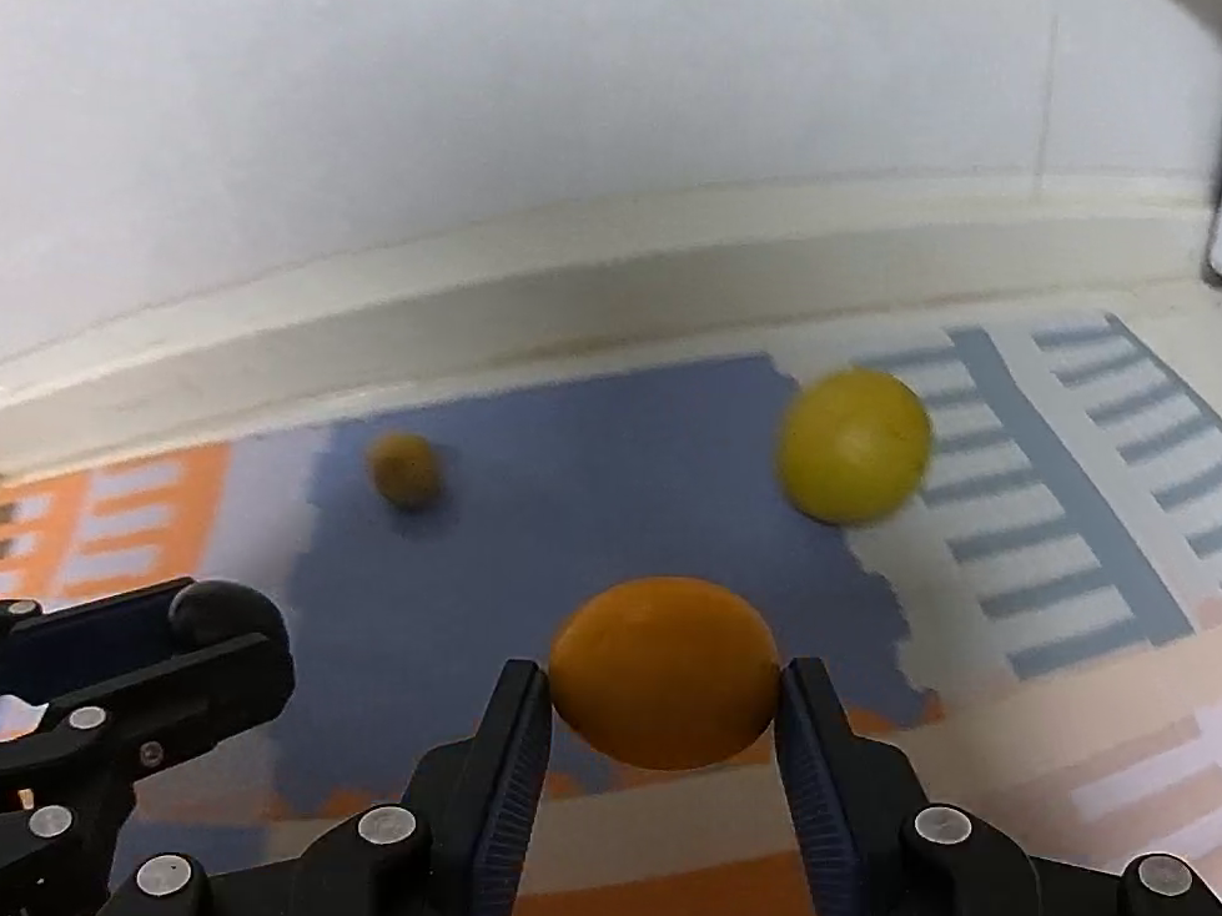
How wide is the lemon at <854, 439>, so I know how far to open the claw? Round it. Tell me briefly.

0.05 m, roughly.

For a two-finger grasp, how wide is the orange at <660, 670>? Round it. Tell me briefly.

I'd say 0.04 m.

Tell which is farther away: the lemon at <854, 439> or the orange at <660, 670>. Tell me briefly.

The lemon is deeper.

